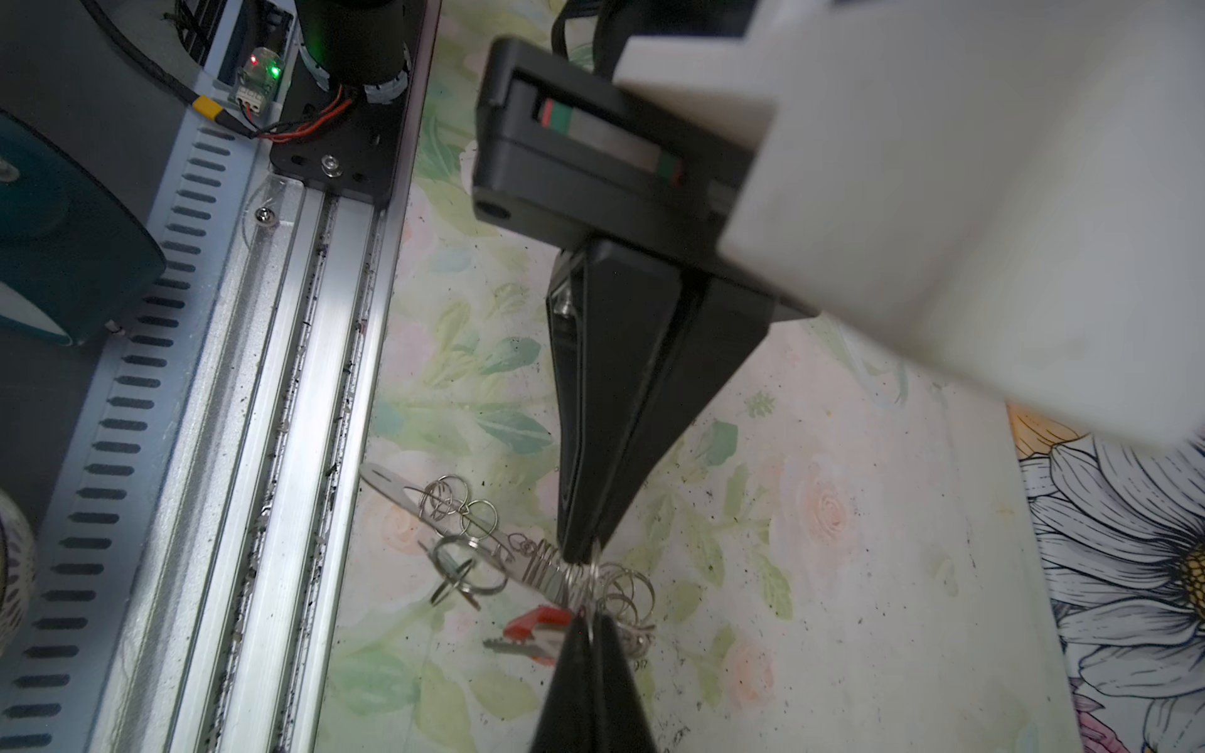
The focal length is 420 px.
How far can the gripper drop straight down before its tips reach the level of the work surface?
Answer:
The fingertips are 7.5 inches off the work surface.
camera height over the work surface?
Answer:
The camera is 11.3 inches above the work surface.
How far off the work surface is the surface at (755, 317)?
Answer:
The surface at (755, 317) is 8.5 inches above the work surface.
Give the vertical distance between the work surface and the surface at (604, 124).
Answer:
Relative to the work surface, the height of the surface at (604, 124) is 8.8 inches.
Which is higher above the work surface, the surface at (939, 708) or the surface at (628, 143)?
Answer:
Of the surface at (939, 708) and the surface at (628, 143), the surface at (628, 143) is higher.
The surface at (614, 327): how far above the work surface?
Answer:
Relative to the work surface, the height of the surface at (614, 327) is 8.2 inches.
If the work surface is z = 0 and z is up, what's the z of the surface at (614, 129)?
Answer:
The surface at (614, 129) is 8.8 inches above the work surface.
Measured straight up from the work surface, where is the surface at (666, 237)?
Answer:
Relative to the work surface, the height of the surface at (666, 237) is 8.6 inches.
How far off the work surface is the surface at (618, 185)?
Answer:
The surface at (618, 185) is 8.7 inches above the work surface.
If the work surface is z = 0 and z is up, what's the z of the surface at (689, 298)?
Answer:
Measured up from the work surface, the surface at (689, 298) is at 8.3 inches.
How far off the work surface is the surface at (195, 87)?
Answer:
The surface at (195, 87) is 0.0 inches above the work surface.
